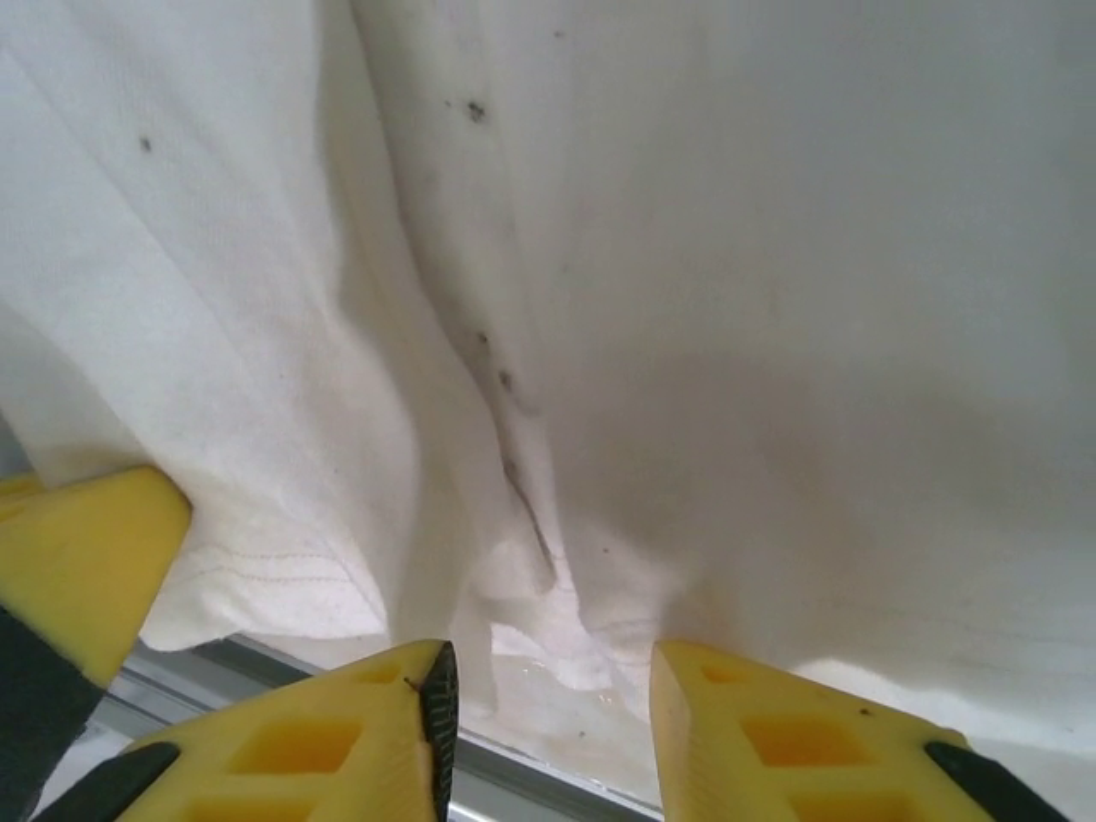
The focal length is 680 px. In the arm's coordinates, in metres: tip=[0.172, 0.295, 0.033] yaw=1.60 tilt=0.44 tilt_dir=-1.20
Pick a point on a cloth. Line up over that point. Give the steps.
Cloth: at (720, 257)
Going straight down, the gripper lands at: (601, 576)
Gap right in the image ~ 0.012 m
Gap up in the image ~ 0.054 m
Image right, in the arm's axes = (cos(yaw), sin(yaw)) = (cos(1.60), sin(1.60)) = (-0.029, 1.000)
Image up, in the arm's axes = (-sin(yaw), cos(yaw)) = (-1.000, -0.029)
Move = gap right * image right + gap up * image up = 0.012 * (-0.029, 1.000) + 0.054 * (-1.000, -0.029) = (-0.054, 0.010) m
Target = tip + move = (0.172, 0.295) + (-0.054, 0.010) = (0.118, 0.305) m
Length of the move = sqrt((-0.054)**2 + 0.010**2) = 0.055 m
Lined up to begin with (within 0.02 m)? 0.055 >= 0.02, so no
